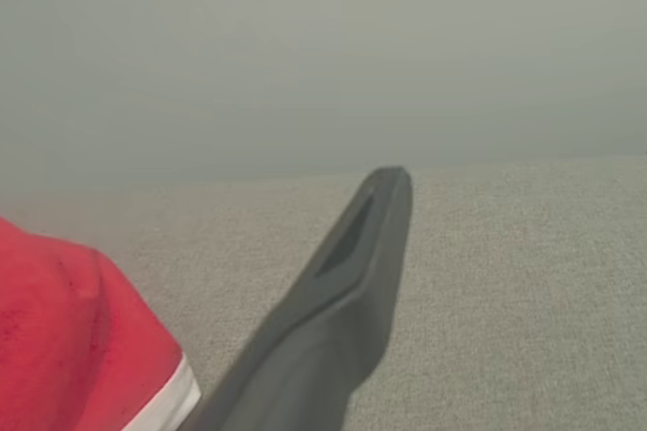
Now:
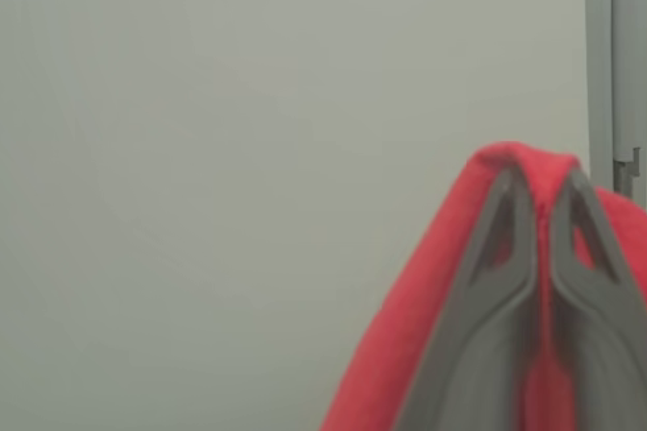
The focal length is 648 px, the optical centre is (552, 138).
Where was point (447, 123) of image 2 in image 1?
out of view
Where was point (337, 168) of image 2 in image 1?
out of view
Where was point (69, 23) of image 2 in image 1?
out of view
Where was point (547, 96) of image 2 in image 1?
out of view
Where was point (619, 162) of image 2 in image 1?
out of view
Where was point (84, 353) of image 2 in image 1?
[241, 4]
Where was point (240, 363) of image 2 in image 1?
[358, 47]
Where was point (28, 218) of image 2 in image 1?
out of view
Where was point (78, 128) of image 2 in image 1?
out of view
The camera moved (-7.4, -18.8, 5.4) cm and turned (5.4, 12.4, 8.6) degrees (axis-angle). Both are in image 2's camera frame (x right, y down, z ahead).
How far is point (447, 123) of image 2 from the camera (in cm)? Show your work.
Match in image 1: out of view, so can't triangulate
Depth by eye ≈ 58.5 cm
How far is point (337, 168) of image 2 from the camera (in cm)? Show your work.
Match in image 1: out of view, so can't triangulate
Depth by eye ≈ 55.1 cm
